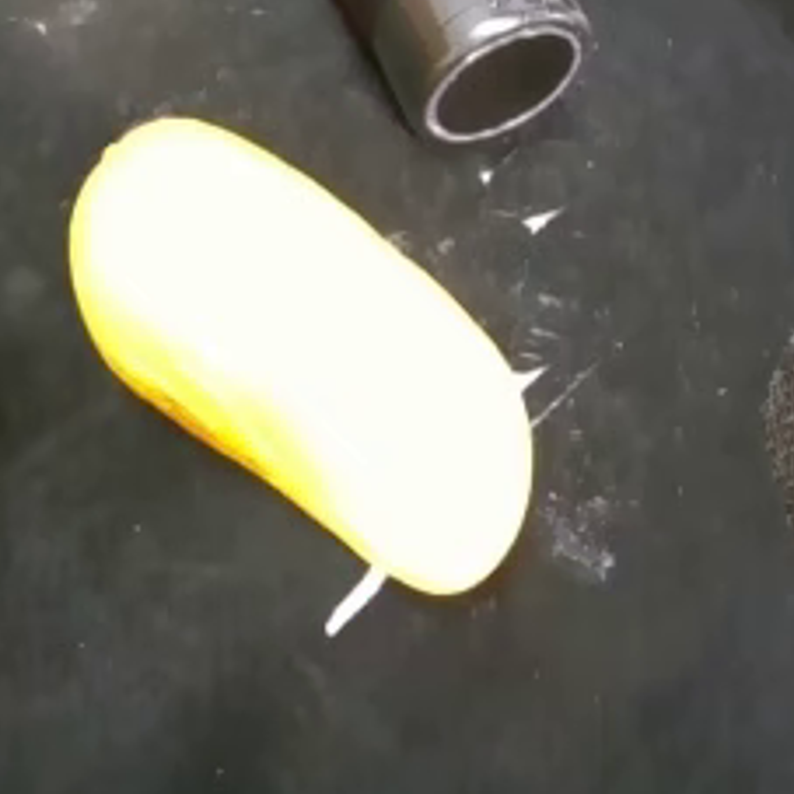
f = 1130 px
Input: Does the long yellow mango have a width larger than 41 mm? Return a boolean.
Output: True
